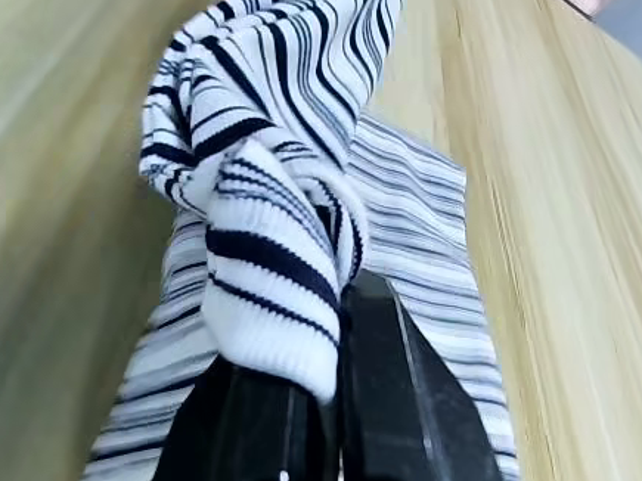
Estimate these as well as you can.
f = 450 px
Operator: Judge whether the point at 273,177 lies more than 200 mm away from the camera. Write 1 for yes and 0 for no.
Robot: 0
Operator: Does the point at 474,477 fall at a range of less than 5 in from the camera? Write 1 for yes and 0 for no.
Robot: 1
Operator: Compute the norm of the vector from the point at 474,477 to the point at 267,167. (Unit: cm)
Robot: around 5.0 cm
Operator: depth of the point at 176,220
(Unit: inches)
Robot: around 6.8 in
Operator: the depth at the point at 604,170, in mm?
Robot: around 425 mm
